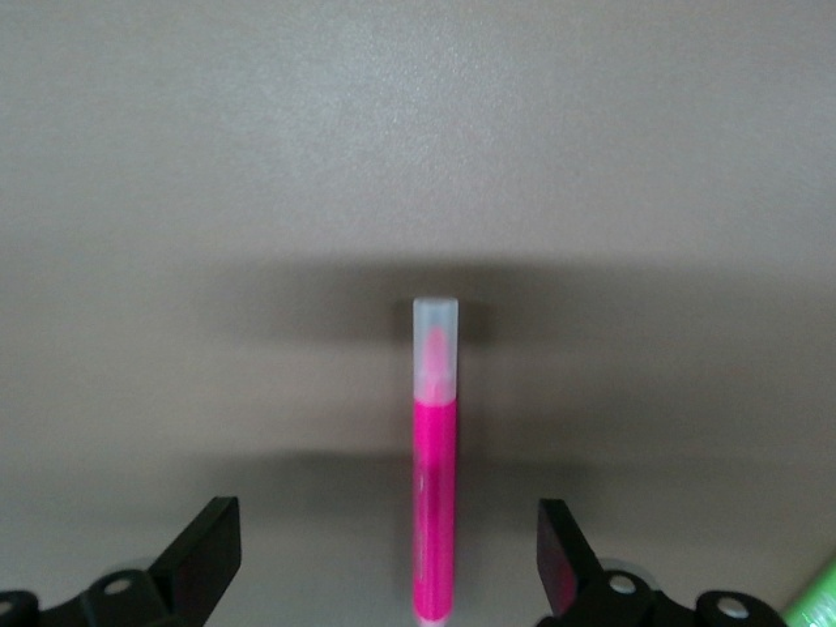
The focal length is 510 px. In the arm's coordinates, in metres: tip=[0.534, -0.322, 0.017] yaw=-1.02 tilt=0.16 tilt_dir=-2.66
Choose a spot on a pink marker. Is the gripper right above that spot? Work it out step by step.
Pink marker: at (435, 503)
Going straight down, the gripper lands at: (395, 466)
Offset right in the image ≈ 0.014 m
Offset up in the image ≈ -0.011 m
Image right, in the arm's axes = (cos(yaw), sin(yaw)) = (cos(-1.02), sin(-1.02)) = (0.523, -0.852)
Image up, in the arm's axes = (-sin(yaw), cos(yaw)) = (0.852, 0.523)
Move = offset right × image right + offset up × image up = 0.014 × (0.523, -0.852) + (-0.011) × (0.852, 0.523) = (-0.002, -0.018) m
Target = tip + move = (0.534, -0.322) + (-0.002, -0.018) = (0.532, -0.340) m
Distance to move = √((-0.002)² + (-0.018)²) = 0.018 m
Lined up (within 0.02 m)? 0.018 < 0.02, so yes
